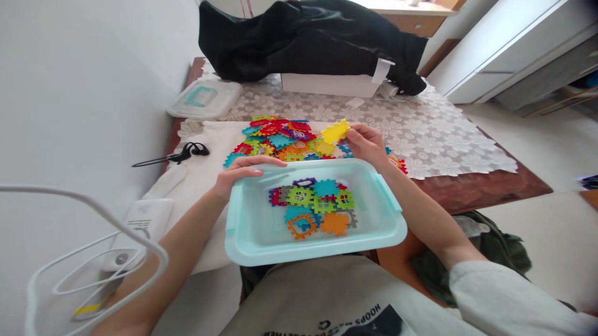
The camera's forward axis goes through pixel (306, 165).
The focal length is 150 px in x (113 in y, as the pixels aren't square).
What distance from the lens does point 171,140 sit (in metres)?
0.44

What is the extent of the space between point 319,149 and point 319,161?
0.14 m

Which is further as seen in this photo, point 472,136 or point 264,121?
point 472,136

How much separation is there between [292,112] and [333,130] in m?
0.31

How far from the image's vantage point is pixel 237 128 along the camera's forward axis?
0.42m

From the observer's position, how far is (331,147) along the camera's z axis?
42.0 cm

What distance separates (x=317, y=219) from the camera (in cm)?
31.1

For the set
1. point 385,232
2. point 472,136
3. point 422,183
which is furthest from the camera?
point 472,136

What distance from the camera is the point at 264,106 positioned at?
500 mm

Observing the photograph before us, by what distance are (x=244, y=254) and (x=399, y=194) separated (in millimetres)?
296

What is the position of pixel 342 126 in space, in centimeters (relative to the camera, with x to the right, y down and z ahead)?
(6.0, -8.6, 24.8)

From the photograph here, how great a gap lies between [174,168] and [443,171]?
709mm

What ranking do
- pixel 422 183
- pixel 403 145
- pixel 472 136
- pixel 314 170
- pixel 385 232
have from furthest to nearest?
pixel 472 136 > pixel 403 145 > pixel 422 183 > pixel 314 170 > pixel 385 232

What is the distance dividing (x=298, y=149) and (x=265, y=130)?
10.8cm

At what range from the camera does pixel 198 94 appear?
1.620 feet

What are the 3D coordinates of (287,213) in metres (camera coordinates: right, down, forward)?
(-0.039, 0.131, 0.307)

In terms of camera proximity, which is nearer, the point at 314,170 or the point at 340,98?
the point at 314,170

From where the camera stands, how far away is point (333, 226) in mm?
286

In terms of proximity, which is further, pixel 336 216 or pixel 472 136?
pixel 472 136

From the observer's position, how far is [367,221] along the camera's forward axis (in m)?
0.28

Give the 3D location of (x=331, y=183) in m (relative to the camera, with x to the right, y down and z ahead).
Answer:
(0.056, 0.054, 0.329)

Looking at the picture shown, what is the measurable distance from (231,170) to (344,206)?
23.4cm

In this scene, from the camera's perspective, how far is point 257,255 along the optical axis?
0.17m
